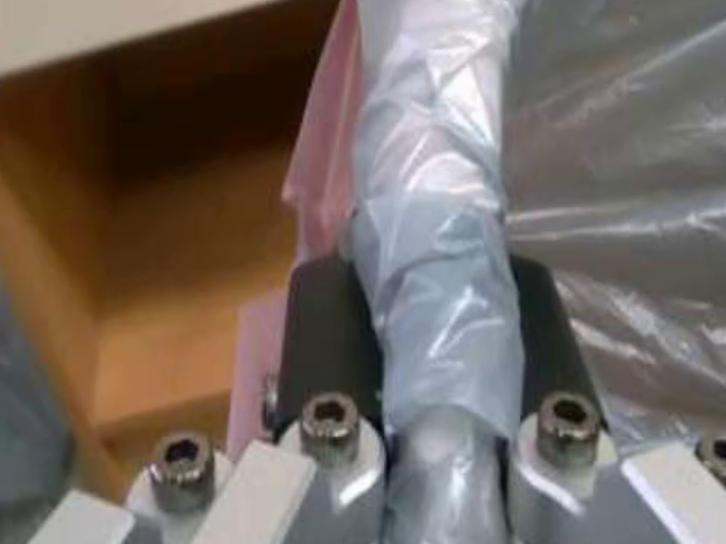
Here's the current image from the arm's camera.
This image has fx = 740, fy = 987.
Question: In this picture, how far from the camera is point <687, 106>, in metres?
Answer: From the lens, point <687, 106> is about 0.156 metres away.

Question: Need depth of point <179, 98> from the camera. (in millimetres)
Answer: Seen from the camera, point <179, 98> lies at a depth of 685 millimetres.

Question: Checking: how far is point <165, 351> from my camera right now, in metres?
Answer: Measured from the camera, point <165, 351> is 0.514 metres away.

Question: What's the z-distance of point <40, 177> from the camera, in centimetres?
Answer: The camera is separated from point <40, 177> by 45.0 centimetres.

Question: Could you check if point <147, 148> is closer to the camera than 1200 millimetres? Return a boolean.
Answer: True

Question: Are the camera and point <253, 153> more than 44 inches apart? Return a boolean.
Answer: False

